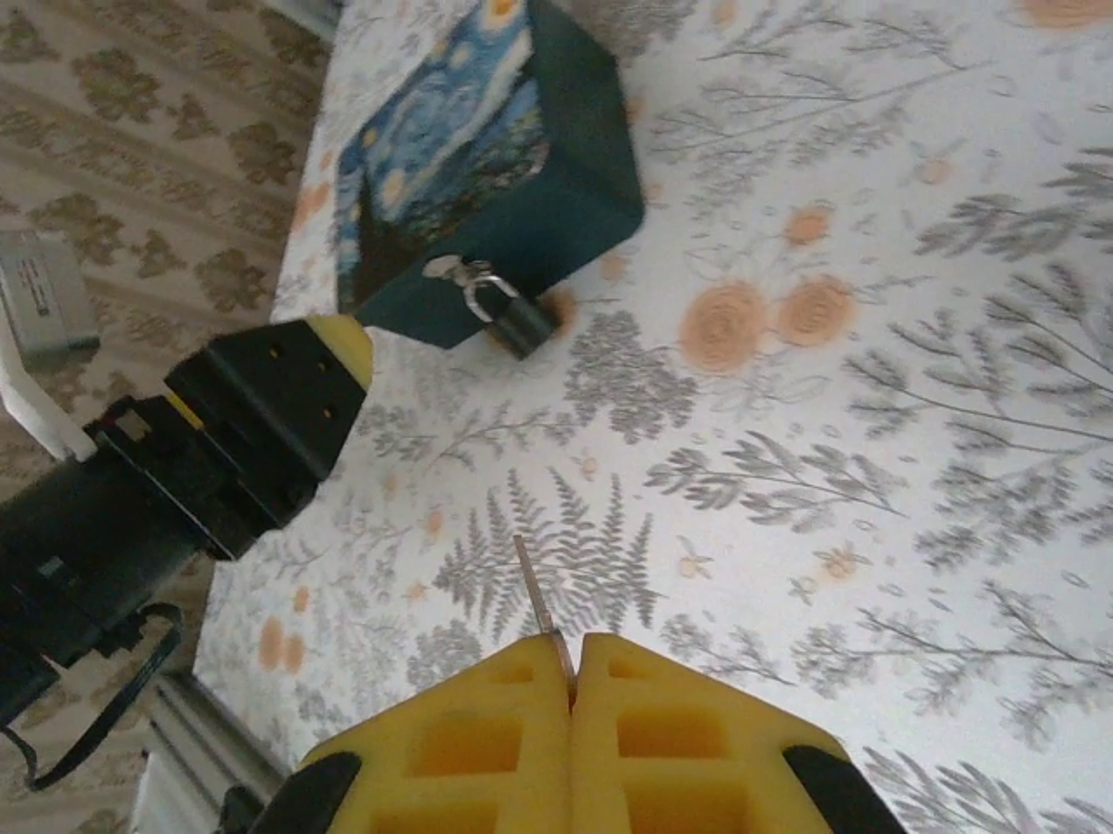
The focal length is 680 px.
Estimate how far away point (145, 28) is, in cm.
64.0
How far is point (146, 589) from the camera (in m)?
0.236
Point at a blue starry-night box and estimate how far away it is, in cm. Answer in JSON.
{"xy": [496, 160], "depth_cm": 31.1}
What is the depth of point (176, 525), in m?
0.239
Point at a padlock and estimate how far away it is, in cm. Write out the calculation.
Location: (524, 329)
Endpoints: (472, 280), (541, 344)
Apparent size = sqrt((541 - 472)^2 + (344 - 280)^2) = 94 px
True size: about 5.0 cm
Depth = focal length * true size / apparent size = 680 * 5.0 / 94 = 36.2 cm
